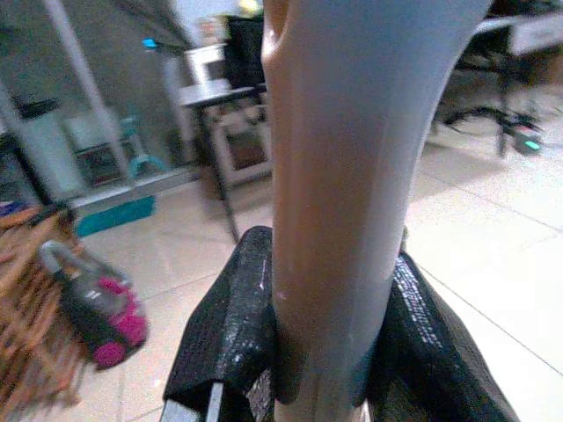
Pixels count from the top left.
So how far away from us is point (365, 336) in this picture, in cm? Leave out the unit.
6.0

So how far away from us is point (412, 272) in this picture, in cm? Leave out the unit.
6.9

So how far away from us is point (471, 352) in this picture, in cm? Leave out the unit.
5.9

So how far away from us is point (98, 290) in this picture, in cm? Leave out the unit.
108.4

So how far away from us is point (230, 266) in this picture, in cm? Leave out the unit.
8.3

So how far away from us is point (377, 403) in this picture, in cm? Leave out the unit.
6.6

